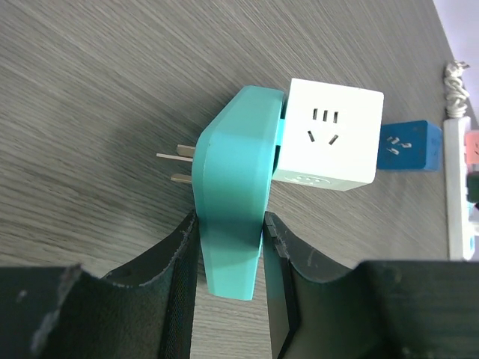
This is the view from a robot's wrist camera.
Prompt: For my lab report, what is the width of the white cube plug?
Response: 56 millimetres.

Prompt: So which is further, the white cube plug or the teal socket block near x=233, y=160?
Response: The white cube plug.

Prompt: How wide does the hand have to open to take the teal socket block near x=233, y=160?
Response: 33 millimetres.

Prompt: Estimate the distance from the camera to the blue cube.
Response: 358 millimetres.

